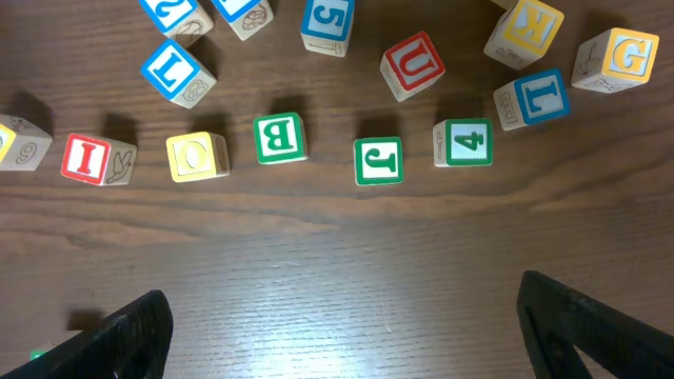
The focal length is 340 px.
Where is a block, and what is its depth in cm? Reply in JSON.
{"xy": [616, 56], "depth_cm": 21.3}
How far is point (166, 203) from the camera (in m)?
0.256
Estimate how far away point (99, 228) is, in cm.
25.8
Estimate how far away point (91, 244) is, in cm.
25.9
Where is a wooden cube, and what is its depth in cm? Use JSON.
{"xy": [99, 158], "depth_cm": 22.5}
